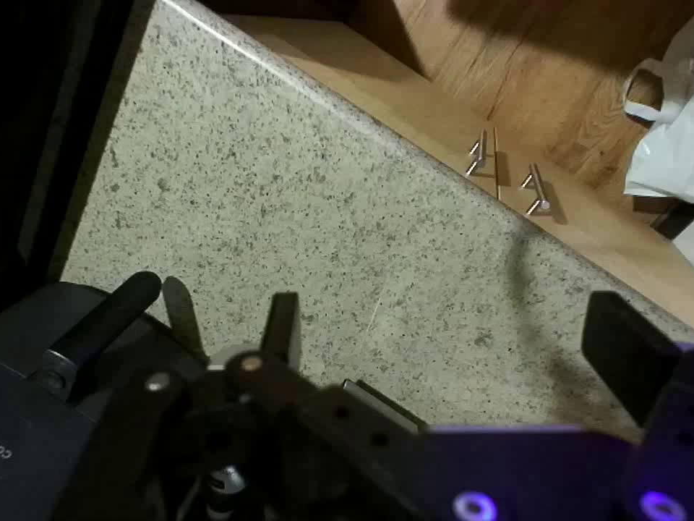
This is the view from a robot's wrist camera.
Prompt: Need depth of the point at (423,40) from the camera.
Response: 1227 millimetres.

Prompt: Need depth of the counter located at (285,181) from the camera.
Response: 508 millimetres.

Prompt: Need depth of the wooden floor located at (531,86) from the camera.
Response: 1212 millimetres.

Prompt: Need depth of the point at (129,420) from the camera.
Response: 96 millimetres.

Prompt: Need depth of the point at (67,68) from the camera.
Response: 492 millimetres.

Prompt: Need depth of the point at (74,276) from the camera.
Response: 621 millimetres.

